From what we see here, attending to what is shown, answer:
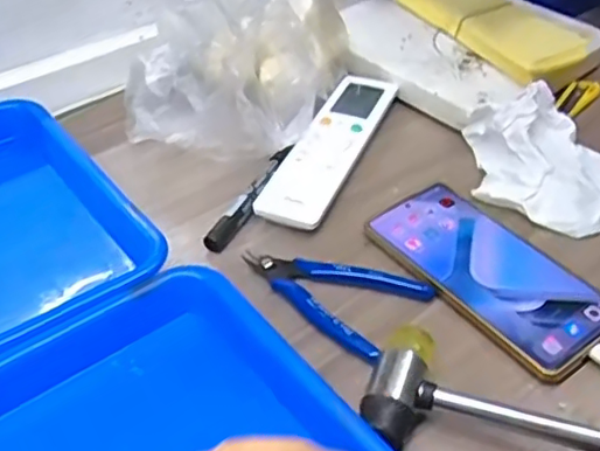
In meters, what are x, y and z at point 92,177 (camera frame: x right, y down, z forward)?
(-0.149, -0.035, 0.501)

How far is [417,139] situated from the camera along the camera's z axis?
1.876 feet

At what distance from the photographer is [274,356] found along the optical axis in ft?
1.251

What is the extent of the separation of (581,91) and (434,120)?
135 mm

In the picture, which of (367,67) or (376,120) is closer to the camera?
(376,120)

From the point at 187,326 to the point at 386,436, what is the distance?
0.136 metres

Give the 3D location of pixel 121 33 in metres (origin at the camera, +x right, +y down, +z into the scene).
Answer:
(-0.159, -0.171, 0.622)

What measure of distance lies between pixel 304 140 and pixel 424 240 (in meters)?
0.132

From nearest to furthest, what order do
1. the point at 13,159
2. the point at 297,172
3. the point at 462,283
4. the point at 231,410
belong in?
the point at 231,410, the point at 462,283, the point at 297,172, the point at 13,159

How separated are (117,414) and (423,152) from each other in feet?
1.011

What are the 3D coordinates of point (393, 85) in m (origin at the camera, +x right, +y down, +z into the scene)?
(0.081, -0.120, 0.597)

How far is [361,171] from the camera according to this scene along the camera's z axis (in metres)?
0.537

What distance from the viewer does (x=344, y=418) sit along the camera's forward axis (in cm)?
35.2

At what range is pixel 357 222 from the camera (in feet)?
1.628

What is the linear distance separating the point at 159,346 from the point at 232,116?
17.3cm

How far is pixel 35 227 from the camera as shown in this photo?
1.669 feet

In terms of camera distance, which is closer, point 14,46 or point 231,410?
point 231,410

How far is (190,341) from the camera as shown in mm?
410

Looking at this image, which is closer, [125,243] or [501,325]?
[501,325]

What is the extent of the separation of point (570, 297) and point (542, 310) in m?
0.023

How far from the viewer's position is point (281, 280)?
0.448 meters

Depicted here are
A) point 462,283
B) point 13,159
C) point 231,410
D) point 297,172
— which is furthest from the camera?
point 13,159

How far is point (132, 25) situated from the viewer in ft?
2.043
